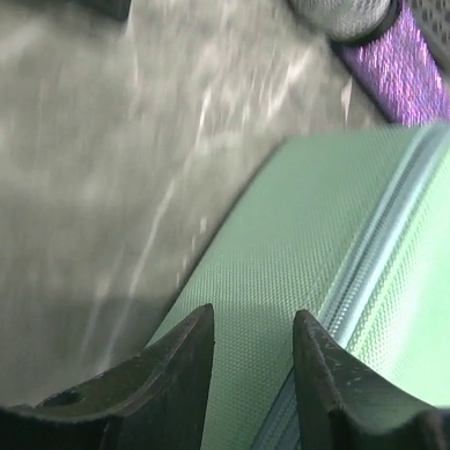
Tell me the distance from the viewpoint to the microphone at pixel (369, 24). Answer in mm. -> 232
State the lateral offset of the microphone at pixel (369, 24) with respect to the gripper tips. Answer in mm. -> right 54
